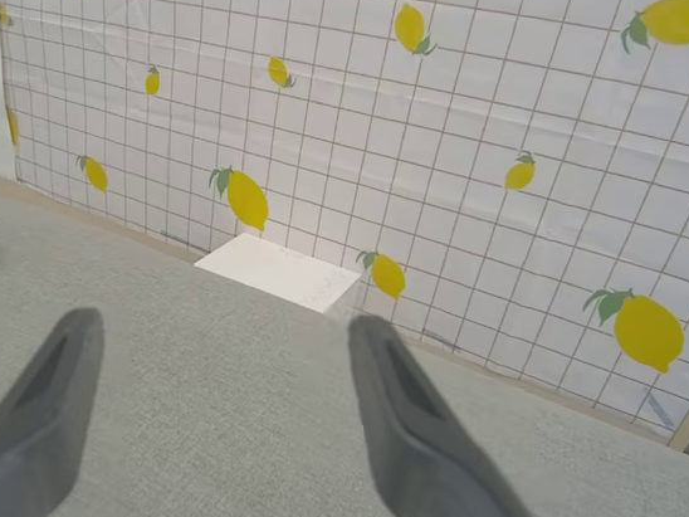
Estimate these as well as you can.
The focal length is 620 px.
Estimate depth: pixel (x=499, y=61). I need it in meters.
About 0.792 meters
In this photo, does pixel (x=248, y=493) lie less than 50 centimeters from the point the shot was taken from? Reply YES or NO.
YES
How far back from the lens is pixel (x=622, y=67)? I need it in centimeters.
About 74.9 centimeters
